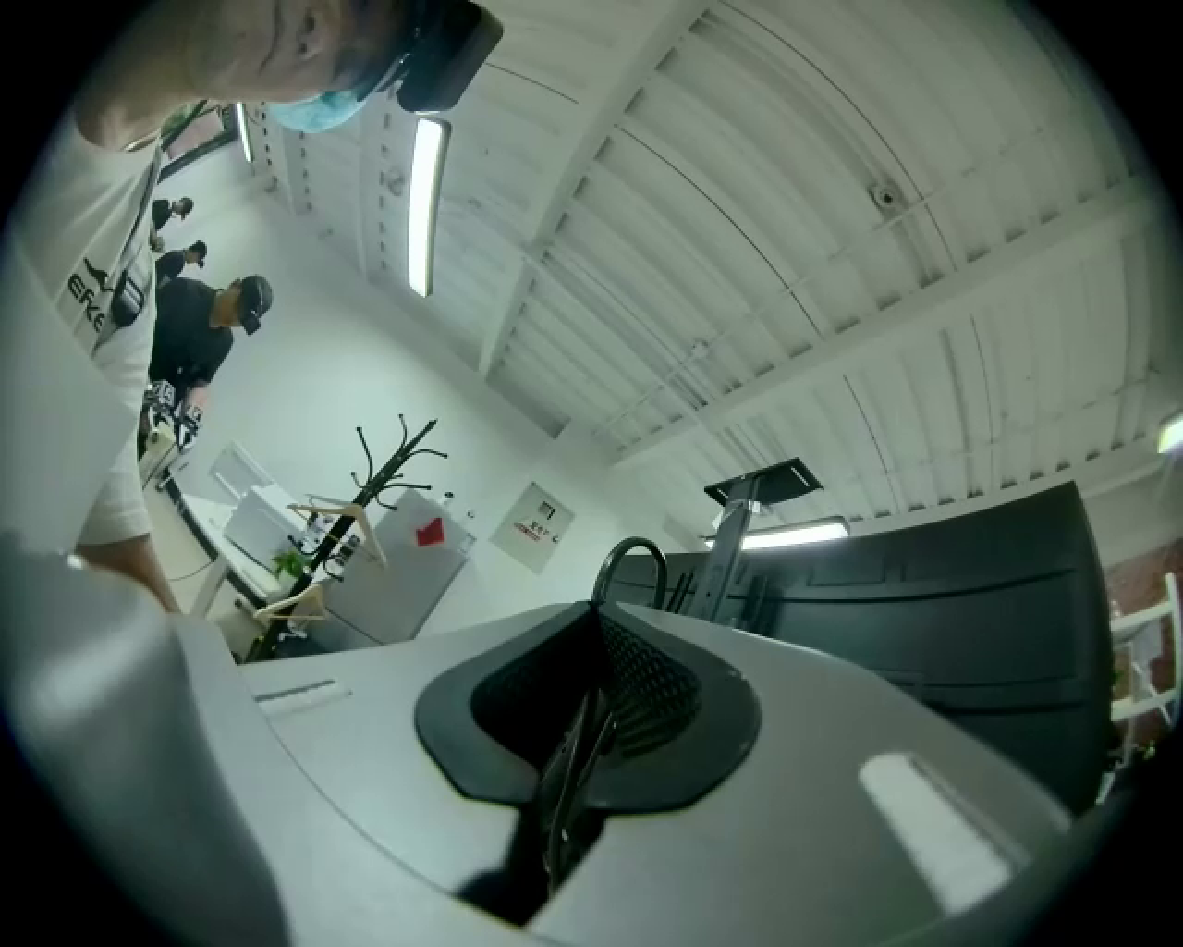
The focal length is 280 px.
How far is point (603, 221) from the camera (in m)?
1.141
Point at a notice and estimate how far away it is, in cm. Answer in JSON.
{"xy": [533, 528], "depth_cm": 213.9}
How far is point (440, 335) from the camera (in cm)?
232.4
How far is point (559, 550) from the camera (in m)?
2.188
